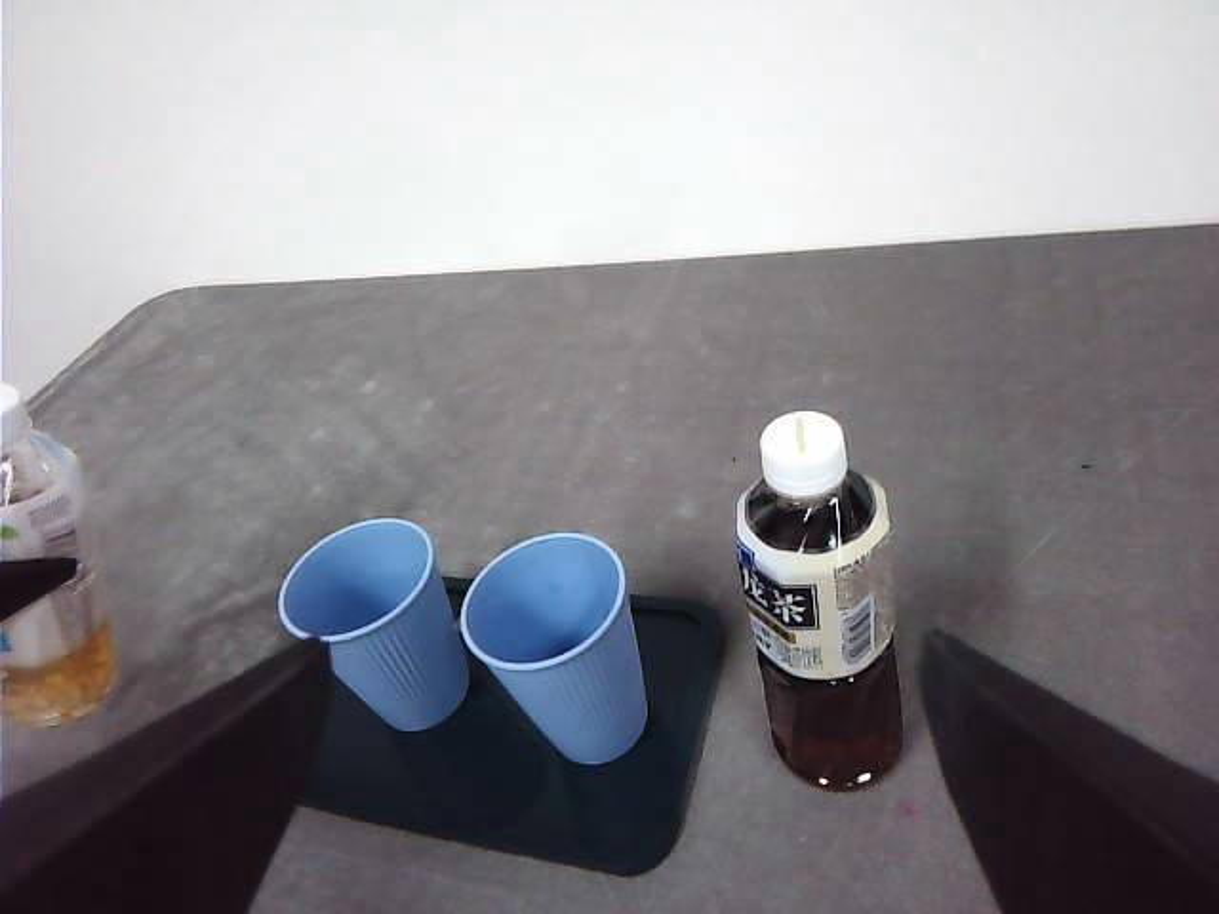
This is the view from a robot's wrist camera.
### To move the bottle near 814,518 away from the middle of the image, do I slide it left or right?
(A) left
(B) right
(B) right

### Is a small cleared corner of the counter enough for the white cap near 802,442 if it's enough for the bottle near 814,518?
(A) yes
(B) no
(A) yes

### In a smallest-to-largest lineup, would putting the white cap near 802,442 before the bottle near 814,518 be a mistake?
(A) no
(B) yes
(A) no

